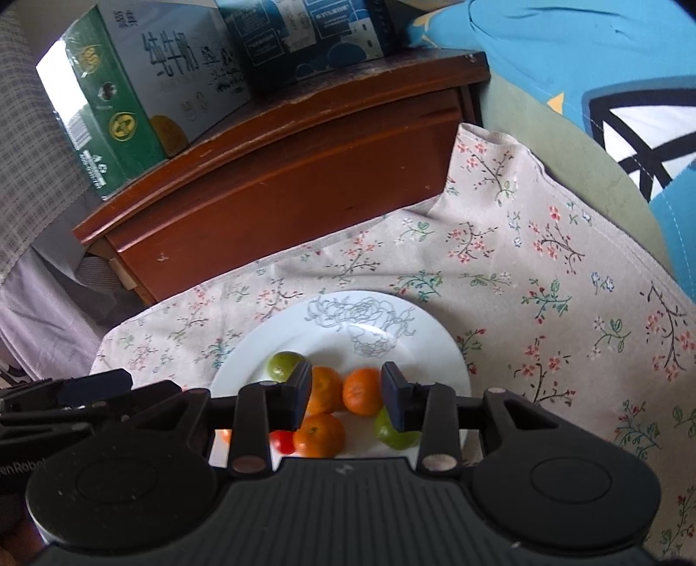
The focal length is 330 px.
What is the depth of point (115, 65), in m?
0.182
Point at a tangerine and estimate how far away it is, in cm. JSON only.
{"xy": [361, 392], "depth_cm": 19.3}
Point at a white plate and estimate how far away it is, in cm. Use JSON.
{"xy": [344, 331], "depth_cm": 26.4}
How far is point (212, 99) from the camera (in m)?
0.343
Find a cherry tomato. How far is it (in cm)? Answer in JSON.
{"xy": [281, 439], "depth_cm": 19.7}
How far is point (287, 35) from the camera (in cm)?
37.0
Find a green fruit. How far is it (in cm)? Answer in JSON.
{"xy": [399, 441], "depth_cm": 16.8}
